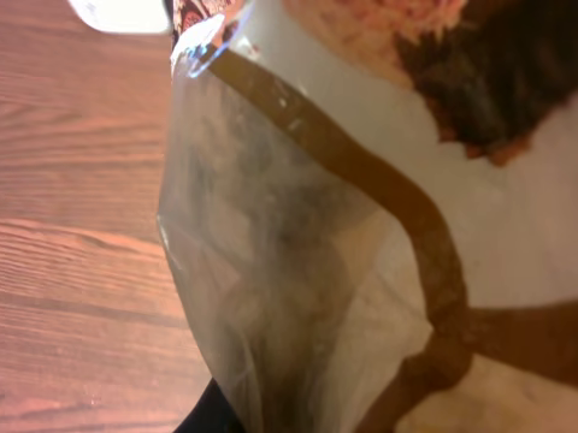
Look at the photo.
Query: Determine whether the spot at (11,215) is located at a distance greater than 900 millimeters from the camera. (Y/N)
Result: N
Query: Camera-to-spot at (0,307) range?
Result: 397 millimeters
Query: From where this photo was taken, how far away is the spot at (37,95)?
Result: 425 millimeters
Query: Quick sanity check: the spot at (142,116) more than 200 millimeters out from the camera? (Y/N)
Result: Y
